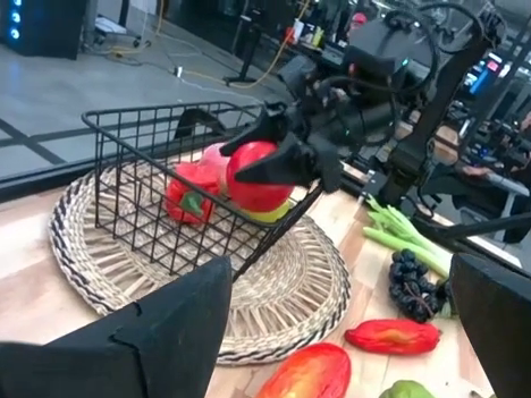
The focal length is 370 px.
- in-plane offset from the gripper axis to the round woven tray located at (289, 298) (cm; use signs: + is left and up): [3.3, -19.8]
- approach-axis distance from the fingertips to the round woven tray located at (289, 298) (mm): 281
